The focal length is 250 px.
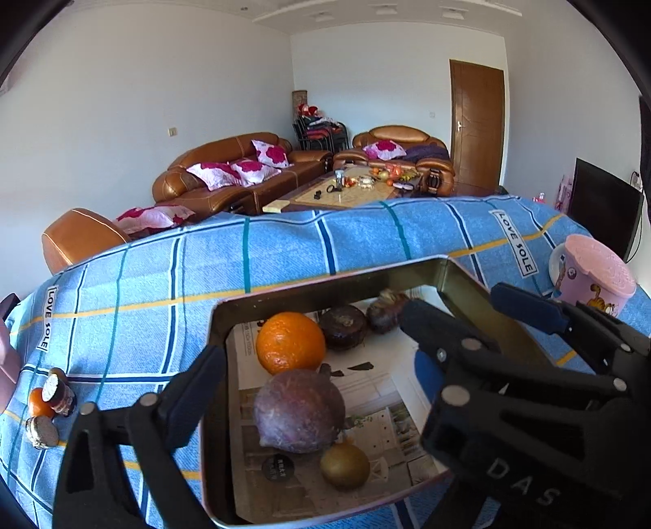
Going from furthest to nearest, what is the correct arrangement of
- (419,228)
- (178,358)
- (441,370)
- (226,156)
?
(226,156) > (419,228) > (178,358) > (441,370)

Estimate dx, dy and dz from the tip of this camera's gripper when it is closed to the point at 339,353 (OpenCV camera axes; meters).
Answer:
(0.016, 0.021, 0.050)

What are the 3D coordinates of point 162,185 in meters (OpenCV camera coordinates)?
(-1.406, -0.839, 1.826)

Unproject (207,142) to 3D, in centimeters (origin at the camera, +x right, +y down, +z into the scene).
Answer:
(-125.3, -154.3, 231.9)

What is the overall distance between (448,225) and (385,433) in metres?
0.217

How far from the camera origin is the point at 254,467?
111mm

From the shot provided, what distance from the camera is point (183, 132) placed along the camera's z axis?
199.8 cm

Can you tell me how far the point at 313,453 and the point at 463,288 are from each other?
167 millimetres

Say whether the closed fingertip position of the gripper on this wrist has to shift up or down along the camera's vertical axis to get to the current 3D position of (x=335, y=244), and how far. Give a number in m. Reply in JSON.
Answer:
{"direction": "up", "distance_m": 0.066}

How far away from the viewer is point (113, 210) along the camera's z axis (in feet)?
5.167

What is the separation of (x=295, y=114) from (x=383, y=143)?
167.7 cm

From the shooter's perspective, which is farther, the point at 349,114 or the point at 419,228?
the point at 349,114

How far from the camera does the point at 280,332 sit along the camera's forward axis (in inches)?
5.98

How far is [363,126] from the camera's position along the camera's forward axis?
11.130ft

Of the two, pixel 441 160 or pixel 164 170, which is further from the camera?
pixel 441 160

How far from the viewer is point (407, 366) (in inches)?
6.48

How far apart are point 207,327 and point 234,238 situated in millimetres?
113

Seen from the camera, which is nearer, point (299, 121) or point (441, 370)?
point (441, 370)

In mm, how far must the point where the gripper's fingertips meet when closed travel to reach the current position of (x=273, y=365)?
37

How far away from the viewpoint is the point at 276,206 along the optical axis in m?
1.385

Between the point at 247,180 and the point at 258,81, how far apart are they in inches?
79.10

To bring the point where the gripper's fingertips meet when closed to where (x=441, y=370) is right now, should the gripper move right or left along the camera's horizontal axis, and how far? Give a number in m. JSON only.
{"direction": "right", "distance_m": 0.041}

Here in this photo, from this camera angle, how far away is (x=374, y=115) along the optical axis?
323.3 centimetres

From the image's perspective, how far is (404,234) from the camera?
0.789 ft

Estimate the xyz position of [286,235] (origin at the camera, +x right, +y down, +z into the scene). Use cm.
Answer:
(-3.0, -4.0, 23.4)

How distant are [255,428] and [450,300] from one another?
0.630 ft

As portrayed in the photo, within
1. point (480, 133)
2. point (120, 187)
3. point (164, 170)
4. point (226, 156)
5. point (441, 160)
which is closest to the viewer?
point (120, 187)
